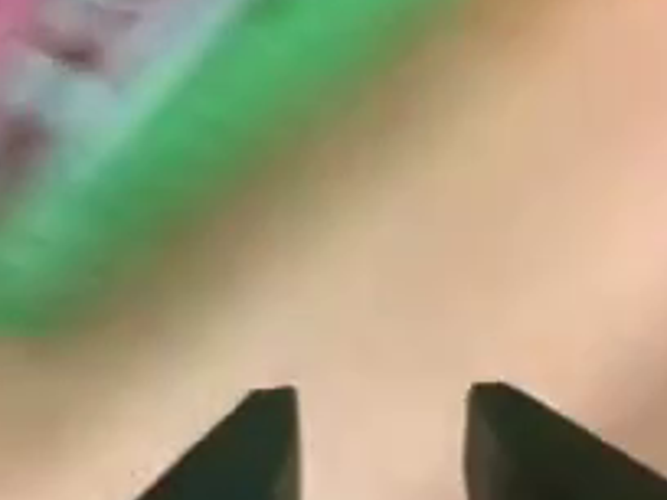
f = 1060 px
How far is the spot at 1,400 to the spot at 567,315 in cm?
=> The segment joining the spot at 1,400 and the spot at 567,315 has a length of 11.1 cm.
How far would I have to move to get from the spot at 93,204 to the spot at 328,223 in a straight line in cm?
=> Between the spot at 93,204 and the spot at 328,223, the distance is 5.3 cm.
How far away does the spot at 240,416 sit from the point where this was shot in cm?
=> In this image, the depth of the spot at 240,416 is roughly 9.7 cm.
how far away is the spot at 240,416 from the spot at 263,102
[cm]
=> The estimated distance from the spot at 240,416 to the spot at 263,102 is 10.8 cm.
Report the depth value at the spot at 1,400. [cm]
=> The spot at 1,400 appears at a camera distance of 20.3 cm.
